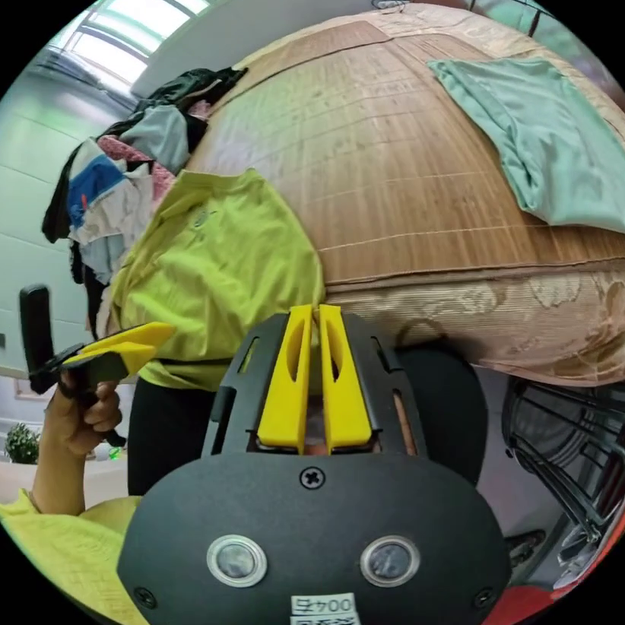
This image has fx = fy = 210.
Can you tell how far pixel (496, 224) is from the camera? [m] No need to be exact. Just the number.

0.14

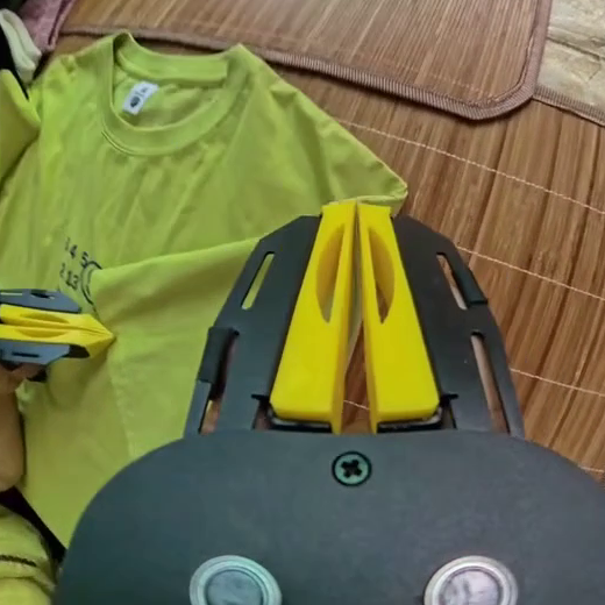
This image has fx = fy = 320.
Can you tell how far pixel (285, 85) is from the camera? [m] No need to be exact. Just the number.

0.24

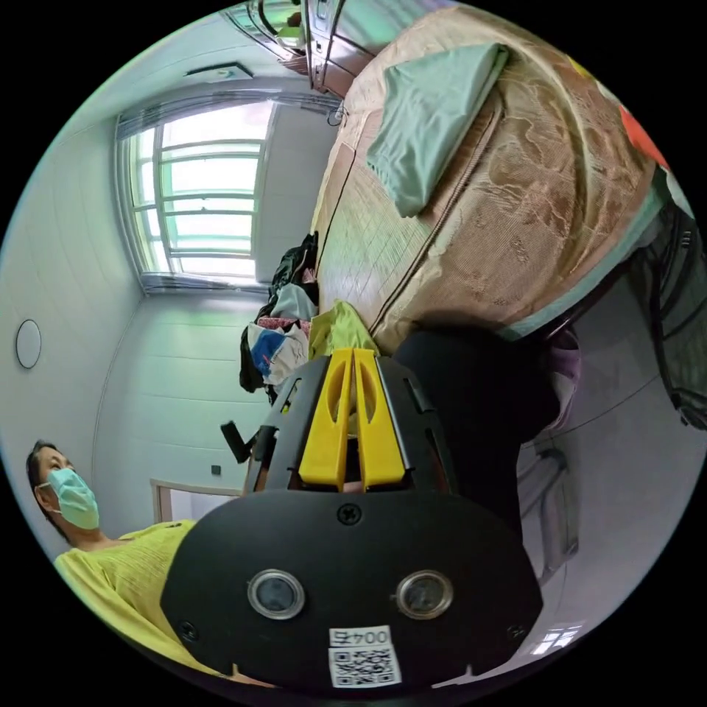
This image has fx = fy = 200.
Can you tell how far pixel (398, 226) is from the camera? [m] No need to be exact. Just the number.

0.30

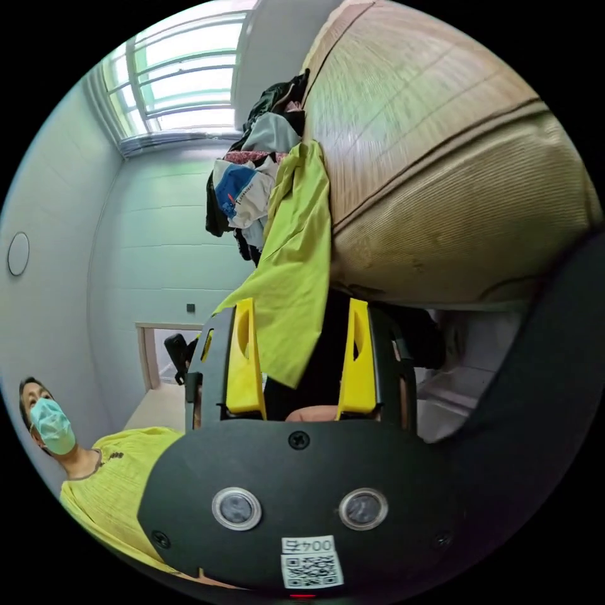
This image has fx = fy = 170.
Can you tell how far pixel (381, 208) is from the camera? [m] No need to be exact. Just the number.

0.15

